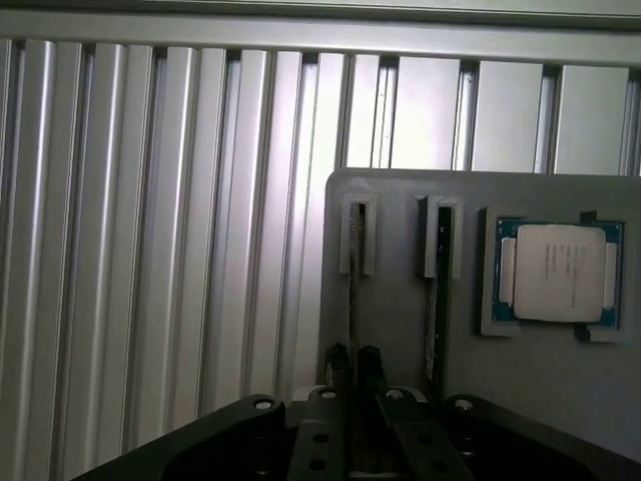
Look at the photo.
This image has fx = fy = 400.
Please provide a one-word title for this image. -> Processor
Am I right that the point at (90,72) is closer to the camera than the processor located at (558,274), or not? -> nope
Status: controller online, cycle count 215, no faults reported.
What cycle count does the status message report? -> 215
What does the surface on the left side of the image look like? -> It is a silvery, metallic-looking surface with long parallel ridges.
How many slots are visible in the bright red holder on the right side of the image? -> The holder is grey, not red.
